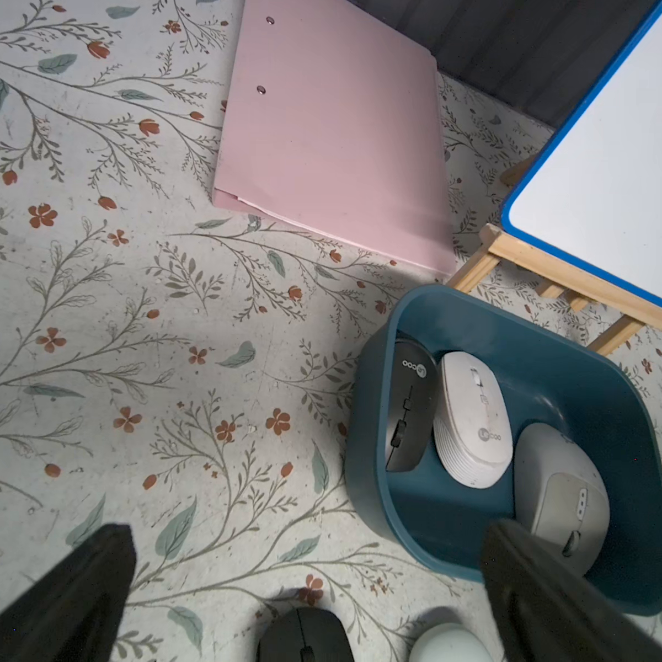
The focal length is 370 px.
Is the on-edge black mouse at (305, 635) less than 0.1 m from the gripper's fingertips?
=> No.
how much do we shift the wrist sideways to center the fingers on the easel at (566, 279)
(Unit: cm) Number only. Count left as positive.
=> -20
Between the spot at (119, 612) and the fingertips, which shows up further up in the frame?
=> The fingertips.
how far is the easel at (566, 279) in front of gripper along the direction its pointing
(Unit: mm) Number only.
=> 205
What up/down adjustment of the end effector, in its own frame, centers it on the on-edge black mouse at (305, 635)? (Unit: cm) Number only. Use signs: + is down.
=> 14
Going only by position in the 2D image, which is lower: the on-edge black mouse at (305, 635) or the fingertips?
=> The on-edge black mouse at (305, 635).
